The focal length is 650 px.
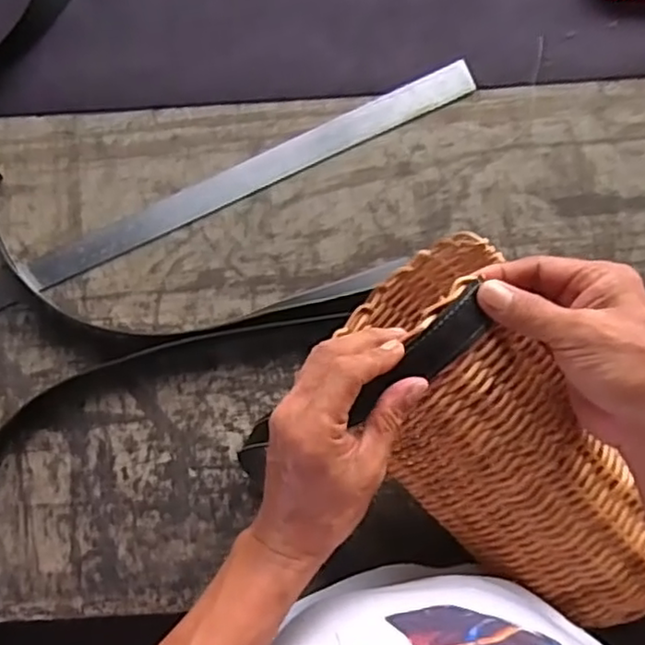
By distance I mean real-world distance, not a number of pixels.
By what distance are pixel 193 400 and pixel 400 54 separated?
1.178 feet

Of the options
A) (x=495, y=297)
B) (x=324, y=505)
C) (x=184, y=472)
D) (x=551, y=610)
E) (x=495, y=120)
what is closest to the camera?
(x=324, y=505)

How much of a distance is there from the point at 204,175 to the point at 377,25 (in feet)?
0.668

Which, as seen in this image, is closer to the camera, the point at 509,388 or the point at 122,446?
the point at 509,388

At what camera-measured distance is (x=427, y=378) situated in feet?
1.233

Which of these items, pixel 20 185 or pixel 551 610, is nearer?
pixel 551 610

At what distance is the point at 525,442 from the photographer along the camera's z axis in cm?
39.9

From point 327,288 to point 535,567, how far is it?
0.936 ft

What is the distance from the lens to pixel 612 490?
0.414 metres

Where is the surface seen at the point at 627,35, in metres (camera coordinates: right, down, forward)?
(0.265, -0.248, 0.636)

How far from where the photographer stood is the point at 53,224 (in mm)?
596

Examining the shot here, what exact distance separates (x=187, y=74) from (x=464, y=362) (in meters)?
0.399

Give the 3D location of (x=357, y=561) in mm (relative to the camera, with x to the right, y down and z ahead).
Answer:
(29, 206, 547)

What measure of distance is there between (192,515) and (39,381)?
0.185 m

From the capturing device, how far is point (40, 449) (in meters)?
0.561

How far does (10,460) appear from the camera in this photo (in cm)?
55.6

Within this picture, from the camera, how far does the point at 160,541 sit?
553mm

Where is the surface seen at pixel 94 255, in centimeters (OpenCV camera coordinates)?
(-21.0, -6.0, 59.2)

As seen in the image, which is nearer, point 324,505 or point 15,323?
point 324,505

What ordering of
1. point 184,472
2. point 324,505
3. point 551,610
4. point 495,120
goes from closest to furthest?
point 324,505 < point 551,610 < point 184,472 < point 495,120

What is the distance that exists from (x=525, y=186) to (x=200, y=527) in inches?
16.44

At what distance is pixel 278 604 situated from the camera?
0.346 metres

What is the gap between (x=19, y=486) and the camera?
0.554 m
